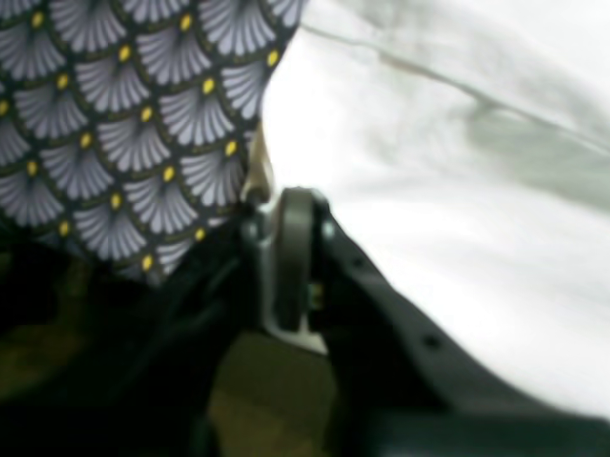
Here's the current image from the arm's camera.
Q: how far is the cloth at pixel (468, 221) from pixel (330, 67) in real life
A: The distance separating pixel (330, 67) and the cloth at pixel (468, 221) is roughly 8.0 centimetres.
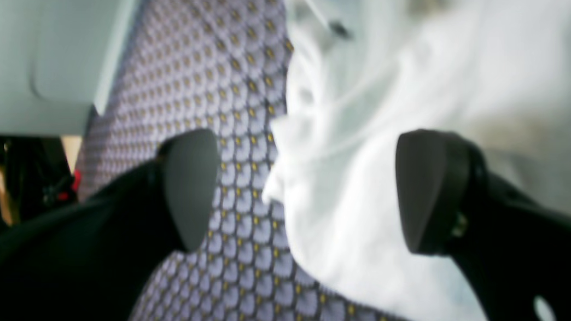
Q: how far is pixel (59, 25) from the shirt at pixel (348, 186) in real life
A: The distance separating the shirt at pixel (348, 186) and pixel (59, 25) is roughly 63.7 centimetres.
